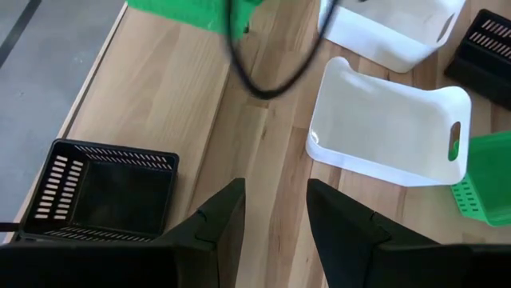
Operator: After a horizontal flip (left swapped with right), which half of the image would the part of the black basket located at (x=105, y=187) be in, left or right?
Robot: right
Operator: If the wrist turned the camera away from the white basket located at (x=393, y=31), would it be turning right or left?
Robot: left
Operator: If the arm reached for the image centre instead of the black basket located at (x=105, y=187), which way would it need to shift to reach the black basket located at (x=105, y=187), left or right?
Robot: left
